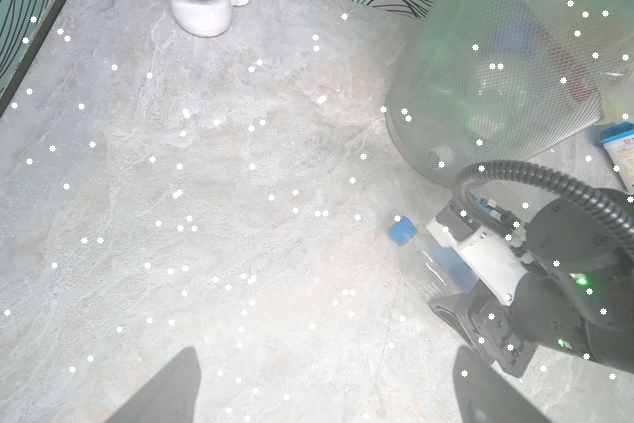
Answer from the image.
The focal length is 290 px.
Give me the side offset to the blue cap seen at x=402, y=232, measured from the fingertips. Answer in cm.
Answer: right by 9.9 cm
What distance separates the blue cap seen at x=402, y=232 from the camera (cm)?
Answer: 37.0 cm
